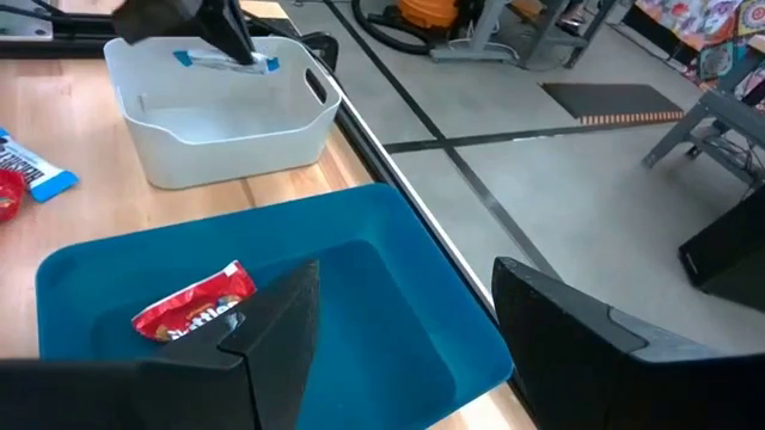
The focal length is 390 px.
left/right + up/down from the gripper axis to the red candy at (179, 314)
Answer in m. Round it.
0.15 m to the left; 0.11 m down
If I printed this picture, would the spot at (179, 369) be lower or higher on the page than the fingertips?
Lower
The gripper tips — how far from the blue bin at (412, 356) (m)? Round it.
Roughly 0.23 m
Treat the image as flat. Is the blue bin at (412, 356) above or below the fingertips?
Below
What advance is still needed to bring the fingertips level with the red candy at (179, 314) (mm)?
Roughly 136 mm
